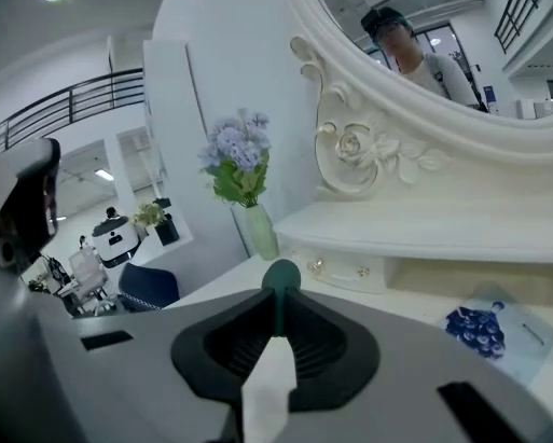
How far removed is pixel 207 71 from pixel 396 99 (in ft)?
2.538

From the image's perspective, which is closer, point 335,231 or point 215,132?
point 335,231

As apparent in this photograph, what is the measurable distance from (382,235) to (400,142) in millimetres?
136

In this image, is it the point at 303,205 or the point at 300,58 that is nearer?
the point at 300,58

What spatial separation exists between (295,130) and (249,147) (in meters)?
0.180

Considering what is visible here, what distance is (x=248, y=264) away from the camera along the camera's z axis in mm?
378

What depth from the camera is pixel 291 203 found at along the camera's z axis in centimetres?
46.9

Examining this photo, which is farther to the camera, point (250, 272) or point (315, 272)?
point (250, 272)

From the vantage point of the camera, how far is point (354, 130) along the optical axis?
8.17 inches

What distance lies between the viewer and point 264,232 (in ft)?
1.124

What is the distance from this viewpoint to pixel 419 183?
0.177 metres

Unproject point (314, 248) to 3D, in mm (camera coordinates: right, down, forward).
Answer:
(51, 37, 217)

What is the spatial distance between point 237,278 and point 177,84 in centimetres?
99.5

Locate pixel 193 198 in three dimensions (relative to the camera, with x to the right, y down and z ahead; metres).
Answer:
(-0.412, -0.108, 0.758)

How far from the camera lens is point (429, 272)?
173 mm

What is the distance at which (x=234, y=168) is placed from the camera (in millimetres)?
263

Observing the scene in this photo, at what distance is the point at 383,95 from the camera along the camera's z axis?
0.152 m

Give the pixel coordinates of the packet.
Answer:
(498, 330)
